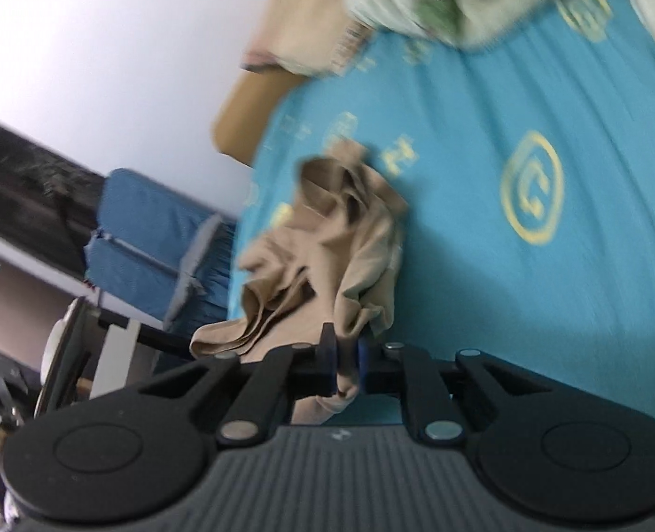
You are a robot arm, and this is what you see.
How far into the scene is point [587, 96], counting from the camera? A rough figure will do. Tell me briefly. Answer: Somewhere near 17 centimetres.
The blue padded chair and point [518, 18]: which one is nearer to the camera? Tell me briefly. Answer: It's point [518, 18].
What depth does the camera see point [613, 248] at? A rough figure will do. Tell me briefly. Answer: Depth: 14 centimetres.
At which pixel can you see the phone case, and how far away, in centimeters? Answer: This photo doesn't show any phone case.
